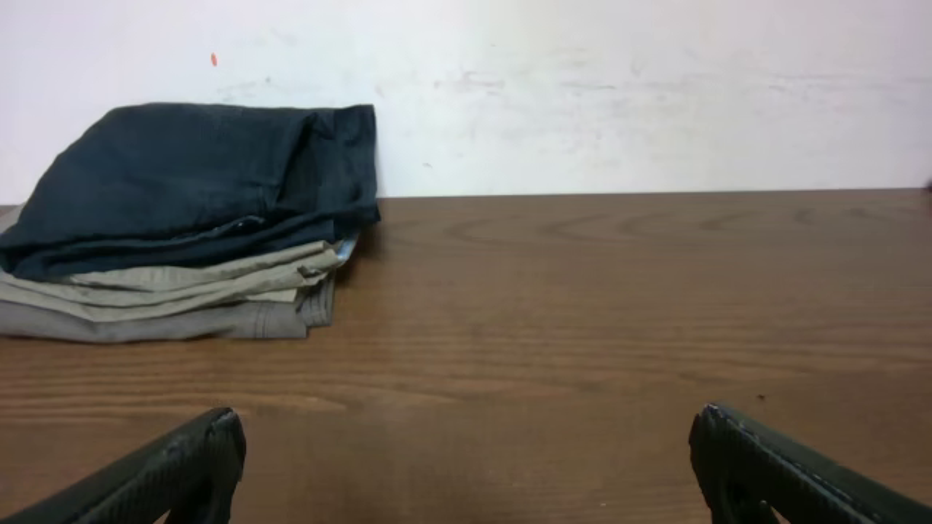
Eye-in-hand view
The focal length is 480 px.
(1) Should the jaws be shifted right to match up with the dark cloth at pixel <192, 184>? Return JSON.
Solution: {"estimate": false}
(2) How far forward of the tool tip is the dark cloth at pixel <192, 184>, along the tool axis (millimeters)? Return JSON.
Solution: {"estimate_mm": 330}
